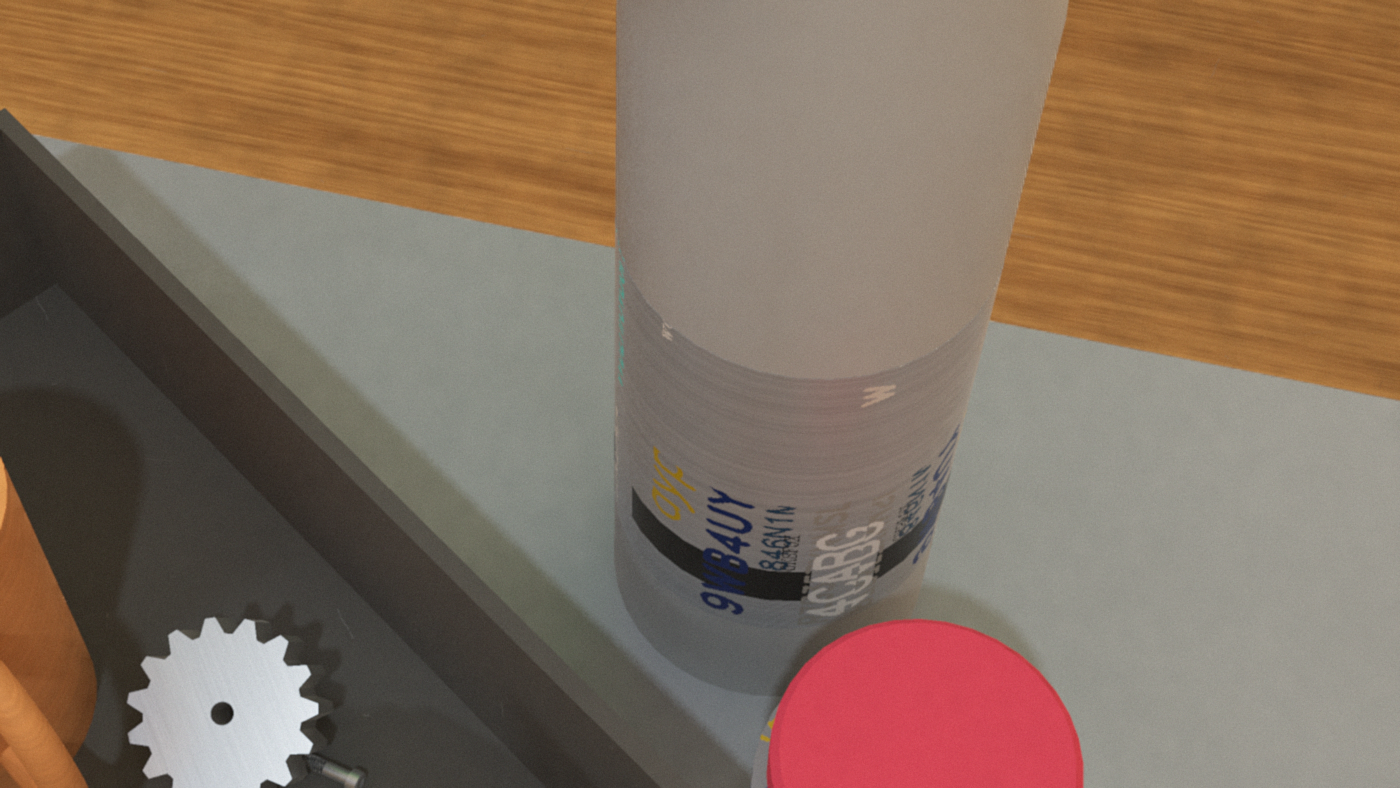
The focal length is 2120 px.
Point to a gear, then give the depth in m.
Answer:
[205, 698], 0.536 m

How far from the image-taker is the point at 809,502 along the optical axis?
0.493 metres

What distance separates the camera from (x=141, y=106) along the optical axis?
5.909 feet

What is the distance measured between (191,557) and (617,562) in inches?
4.72

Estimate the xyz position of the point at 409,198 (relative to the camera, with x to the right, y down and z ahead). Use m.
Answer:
(-0.241, -0.162, 1.756)

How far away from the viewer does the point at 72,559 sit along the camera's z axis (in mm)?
592

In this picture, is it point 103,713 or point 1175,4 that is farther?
point 1175,4

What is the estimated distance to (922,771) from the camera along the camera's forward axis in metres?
0.465

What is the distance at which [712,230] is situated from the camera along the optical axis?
420 mm

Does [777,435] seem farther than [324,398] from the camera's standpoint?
No

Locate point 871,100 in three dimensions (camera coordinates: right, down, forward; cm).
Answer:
(3.1, -5.3, 38.3)

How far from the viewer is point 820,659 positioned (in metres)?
0.480

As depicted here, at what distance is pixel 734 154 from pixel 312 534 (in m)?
0.238

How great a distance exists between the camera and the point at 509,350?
0.640m

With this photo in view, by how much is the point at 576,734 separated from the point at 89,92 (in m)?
1.429

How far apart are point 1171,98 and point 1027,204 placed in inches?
7.22

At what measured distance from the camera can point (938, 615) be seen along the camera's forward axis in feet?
1.953
